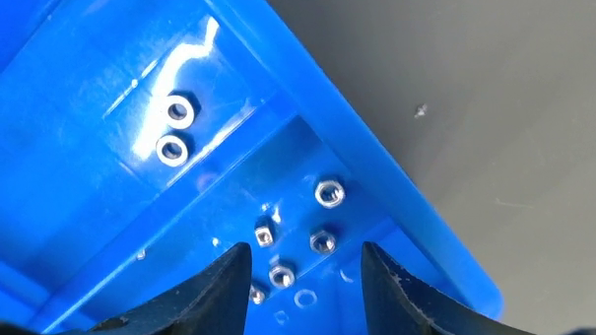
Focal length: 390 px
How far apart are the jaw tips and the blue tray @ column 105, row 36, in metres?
0.119 m
